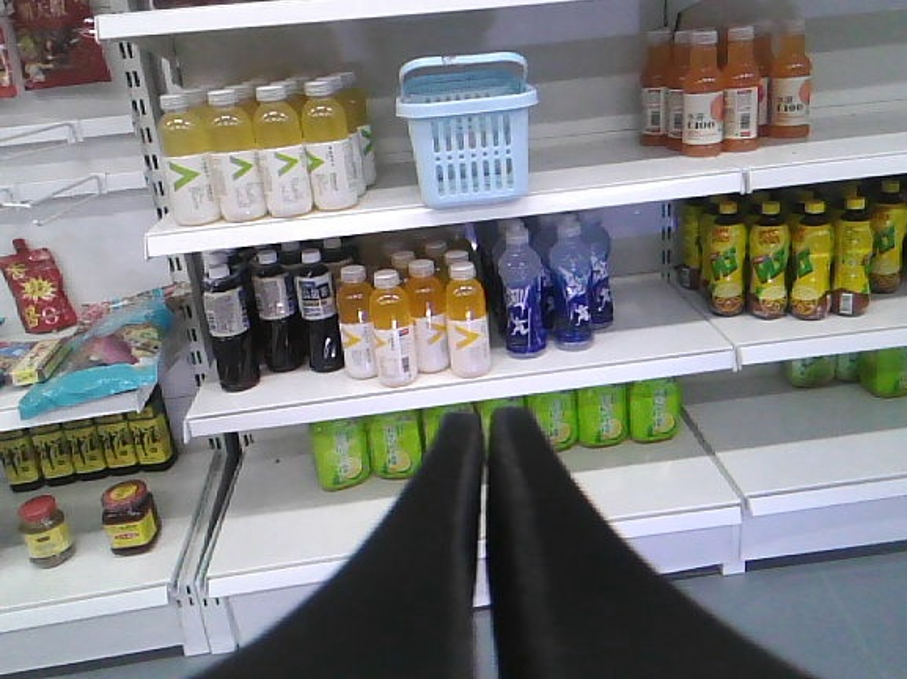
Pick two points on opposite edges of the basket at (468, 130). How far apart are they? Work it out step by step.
Real span ≈ 15.3 cm
Endpoints: (407, 135), (528, 126)
Span in pixels = sqrt((528 - 407)^2 + (135 - 126)^2) = 121 px
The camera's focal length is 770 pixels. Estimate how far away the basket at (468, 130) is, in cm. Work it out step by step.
Depth = focal length * real span / span in pixels = 770 * 15.3 / 121 = 97.4 cm
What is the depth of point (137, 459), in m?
1.543
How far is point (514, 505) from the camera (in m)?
0.091
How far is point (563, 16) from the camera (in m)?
1.319
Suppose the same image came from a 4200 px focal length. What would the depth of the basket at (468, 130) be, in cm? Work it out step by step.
Depth = focal length * real span / span in pixels = 4200 * 15.3 / 121 = 531.1 cm
